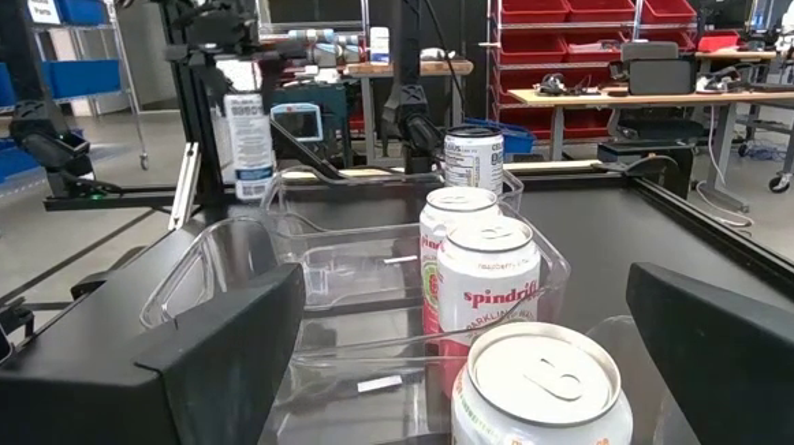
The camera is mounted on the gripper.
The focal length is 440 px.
### Align with the silver can near <473, 144>: left or right?
Right.

### How far is the silver can near <473, 144> in front of your fingers, counting only the gripper's forward direction (mm)?
Approximately 309 millimetres.

